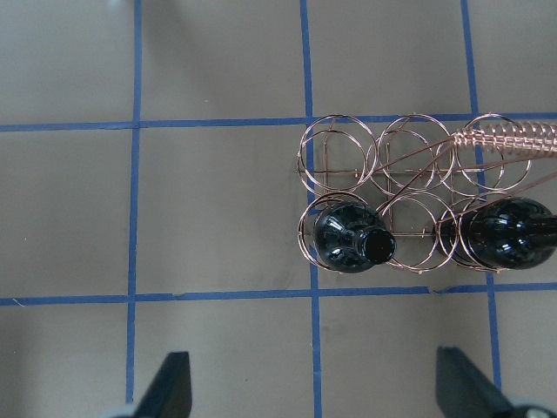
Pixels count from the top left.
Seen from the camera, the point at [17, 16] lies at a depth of 58.2 cm.
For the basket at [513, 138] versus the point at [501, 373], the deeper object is the point at [501, 373].
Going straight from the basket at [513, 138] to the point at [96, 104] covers 52.8 cm.
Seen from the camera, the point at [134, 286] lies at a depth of 54.3 cm.
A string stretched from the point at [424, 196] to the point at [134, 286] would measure 41.2 cm.
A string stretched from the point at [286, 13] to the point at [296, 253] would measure 34.6 cm.
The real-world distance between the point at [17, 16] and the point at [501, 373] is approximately 84.0 cm.
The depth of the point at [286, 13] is 58.6 cm.
